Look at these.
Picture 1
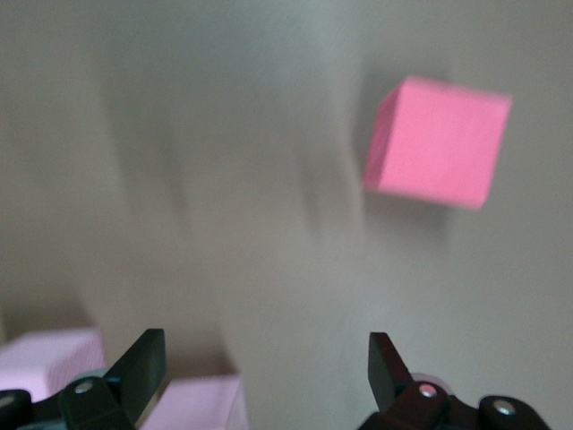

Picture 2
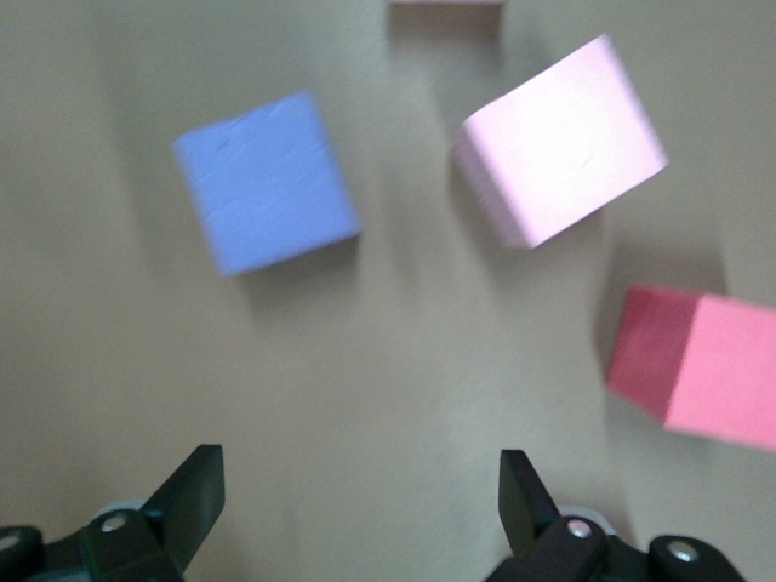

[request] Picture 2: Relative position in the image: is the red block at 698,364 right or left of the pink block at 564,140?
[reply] right
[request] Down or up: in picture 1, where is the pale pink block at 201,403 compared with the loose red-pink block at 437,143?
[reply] down
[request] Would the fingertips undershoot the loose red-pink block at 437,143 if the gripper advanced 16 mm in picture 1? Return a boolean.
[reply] True
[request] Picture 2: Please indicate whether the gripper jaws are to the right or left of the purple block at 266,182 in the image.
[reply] right
